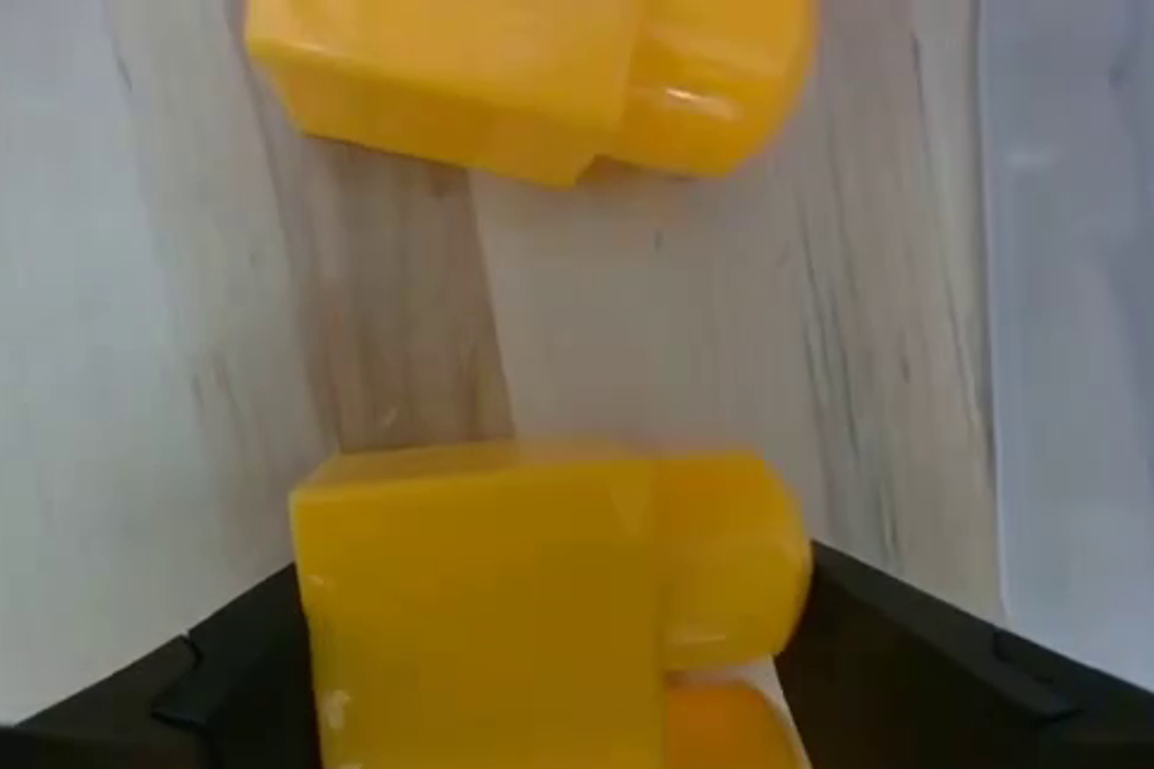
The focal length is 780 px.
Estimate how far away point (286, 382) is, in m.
0.107
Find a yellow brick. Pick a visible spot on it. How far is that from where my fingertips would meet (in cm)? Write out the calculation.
Where the fingertips would meet: at (572, 575), depth ≈ 11.0 cm
Yellow brick: at (532, 636), depth ≈ 8.0 cm
Ahead = object depth - fingertip depth = 8.0 - 11.0 = -3.0 cm
Right of the fingertips ≈ -0.7 cm
Down from the fingertips ≈ 0.1 cm
Straight-line distance = √(ahead² + right² + down²) = √((-3.0)² + (-0.7)² + 0.1²) = 3.1 cm
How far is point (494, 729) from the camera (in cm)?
8.1
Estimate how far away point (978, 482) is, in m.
0.114
